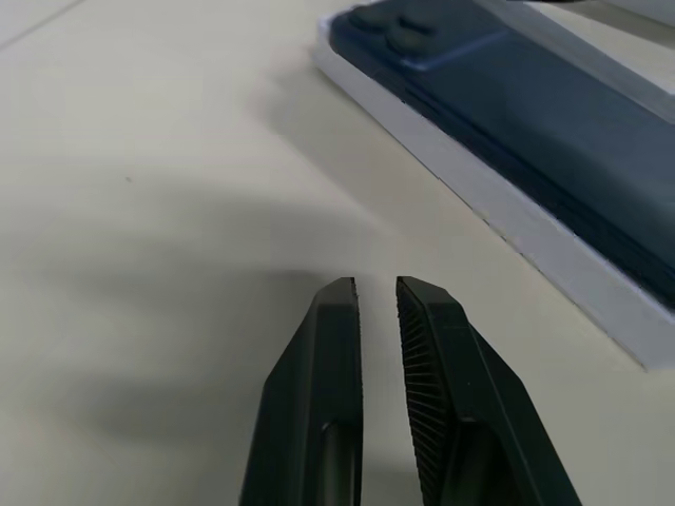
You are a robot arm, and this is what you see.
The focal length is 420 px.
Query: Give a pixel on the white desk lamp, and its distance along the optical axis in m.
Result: Not found
